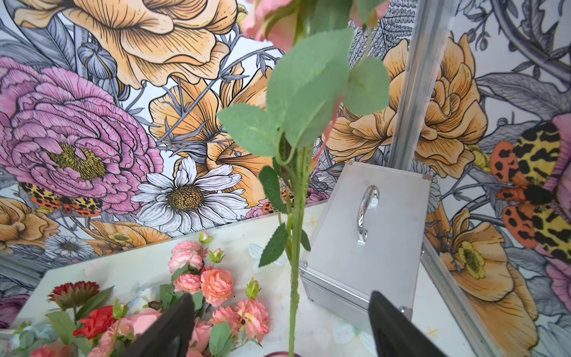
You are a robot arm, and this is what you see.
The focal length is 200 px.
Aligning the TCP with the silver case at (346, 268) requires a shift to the right.
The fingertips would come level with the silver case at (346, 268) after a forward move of 0.154 m.
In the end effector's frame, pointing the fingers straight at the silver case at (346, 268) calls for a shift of 0.096 m right and 0.147 m down.
